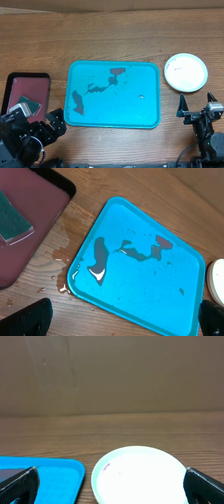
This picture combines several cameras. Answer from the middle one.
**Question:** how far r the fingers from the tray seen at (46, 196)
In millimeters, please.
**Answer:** Approx. 358 mm

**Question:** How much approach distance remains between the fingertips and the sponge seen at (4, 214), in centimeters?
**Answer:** Approx. 21.1 cm

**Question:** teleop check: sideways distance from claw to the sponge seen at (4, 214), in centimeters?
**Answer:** Left by 22.7 cm

